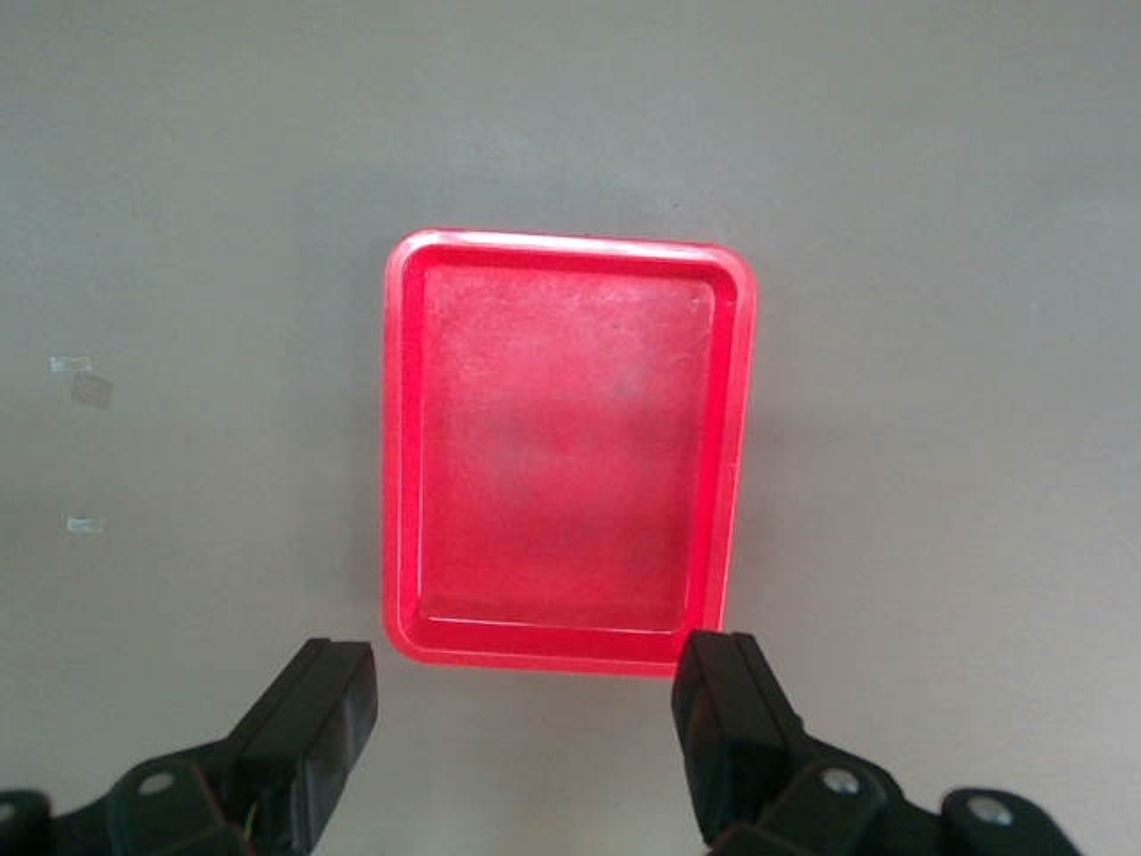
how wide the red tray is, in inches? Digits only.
10.3

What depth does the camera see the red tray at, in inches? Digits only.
20.7

